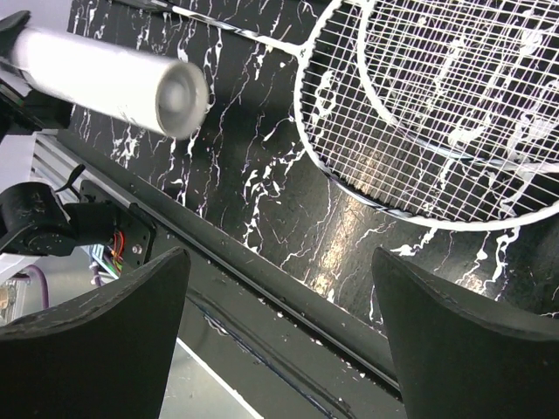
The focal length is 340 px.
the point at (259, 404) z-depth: 14.9 in.
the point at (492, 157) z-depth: 9.9 in.
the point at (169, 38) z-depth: 17.6 in.
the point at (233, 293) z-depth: 15.7 in.
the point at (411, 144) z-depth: 11.1 in.
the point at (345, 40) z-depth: 12.1 in.
